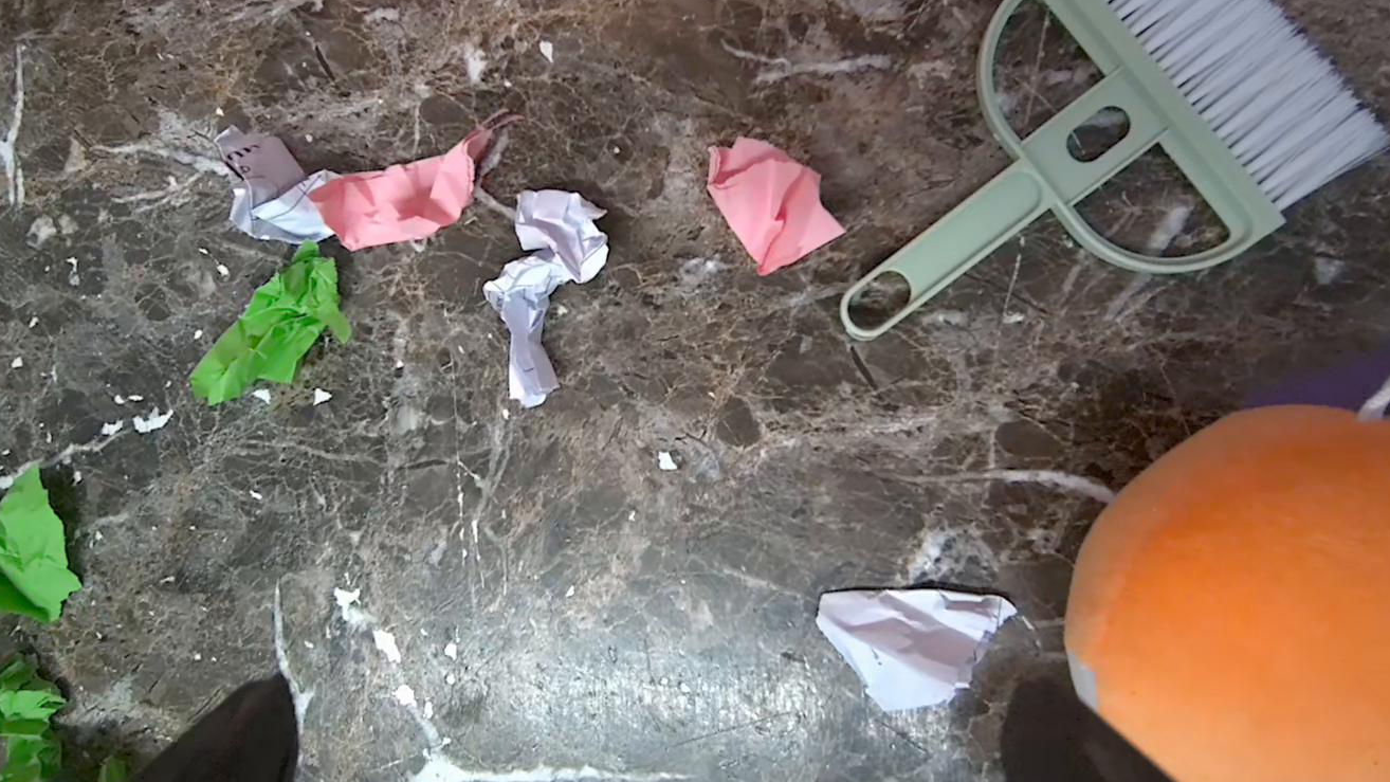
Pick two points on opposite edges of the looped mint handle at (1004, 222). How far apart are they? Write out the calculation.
Actual size ≈ 12.7 cm
Opposite edges: (862, 340), (1172, 84)
Size in the image = √((1172 − 862)² + (340 − 84)²) = 402 px
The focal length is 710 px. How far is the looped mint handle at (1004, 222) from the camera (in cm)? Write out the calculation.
Distance = focal length × actual size / size in the image = 710 × 12.7 / 402 = 22.4 cm
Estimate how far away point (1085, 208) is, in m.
0.243
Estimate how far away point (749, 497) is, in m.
0.263
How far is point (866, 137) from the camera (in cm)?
25.7
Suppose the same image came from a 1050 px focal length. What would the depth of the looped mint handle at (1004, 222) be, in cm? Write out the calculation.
Distance = focal length × actual size / size in the image = 1050 × 12.7 / 402 = 33.2 cm
